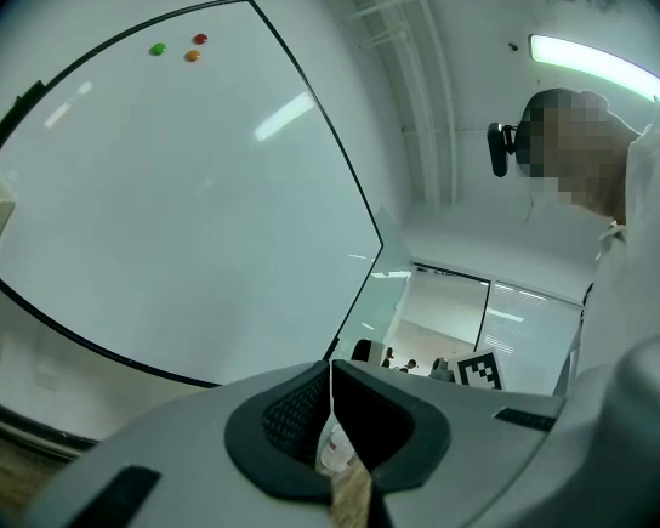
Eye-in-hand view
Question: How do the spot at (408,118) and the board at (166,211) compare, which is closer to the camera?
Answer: the board at (166,211)

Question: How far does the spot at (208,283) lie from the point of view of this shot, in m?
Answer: approx. 0.372 metres

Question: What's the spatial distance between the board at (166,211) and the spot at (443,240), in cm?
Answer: approx. 259.8 centimetres

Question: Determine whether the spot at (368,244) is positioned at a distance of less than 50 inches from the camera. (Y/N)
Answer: Y

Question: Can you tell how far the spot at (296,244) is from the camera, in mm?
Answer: approx. 558 millimetres

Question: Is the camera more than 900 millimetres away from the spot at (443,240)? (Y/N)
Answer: Y

